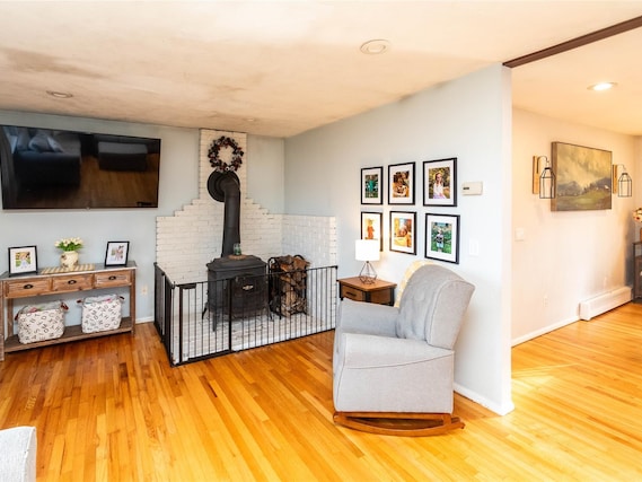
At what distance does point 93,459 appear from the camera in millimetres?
2014

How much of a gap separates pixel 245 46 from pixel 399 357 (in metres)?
2.15

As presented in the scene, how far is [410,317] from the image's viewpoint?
101 inches

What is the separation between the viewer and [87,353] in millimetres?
3485

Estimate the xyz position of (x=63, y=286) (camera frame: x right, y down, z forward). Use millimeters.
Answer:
(-2602, 456, 3565)

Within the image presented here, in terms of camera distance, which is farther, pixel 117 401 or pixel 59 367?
pixel 59 367

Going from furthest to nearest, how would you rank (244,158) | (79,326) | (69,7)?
1. (244,158)
2. (79,326)
3. (69,7)

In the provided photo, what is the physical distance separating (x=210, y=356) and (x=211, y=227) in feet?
6.40

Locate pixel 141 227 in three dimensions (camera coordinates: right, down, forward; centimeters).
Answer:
(-222, -17, 439)

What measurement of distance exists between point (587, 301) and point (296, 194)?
395 centimetres

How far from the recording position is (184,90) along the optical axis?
3065 millimetres

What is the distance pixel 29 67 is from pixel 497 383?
4.00 metres

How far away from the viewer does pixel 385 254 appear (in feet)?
12.2

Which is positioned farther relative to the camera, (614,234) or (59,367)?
(614,234)

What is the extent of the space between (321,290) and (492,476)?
278cm

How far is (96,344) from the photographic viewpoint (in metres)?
3.72

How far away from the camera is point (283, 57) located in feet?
7.86

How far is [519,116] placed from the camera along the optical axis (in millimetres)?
3727

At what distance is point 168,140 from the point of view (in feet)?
14.8

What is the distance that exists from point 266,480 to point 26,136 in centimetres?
384

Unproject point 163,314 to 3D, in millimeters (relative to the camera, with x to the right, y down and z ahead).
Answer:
(-1727, 801, 3893)

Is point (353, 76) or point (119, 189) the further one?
point (119, 189)

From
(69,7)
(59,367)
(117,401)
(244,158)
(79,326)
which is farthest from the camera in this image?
(244,158)
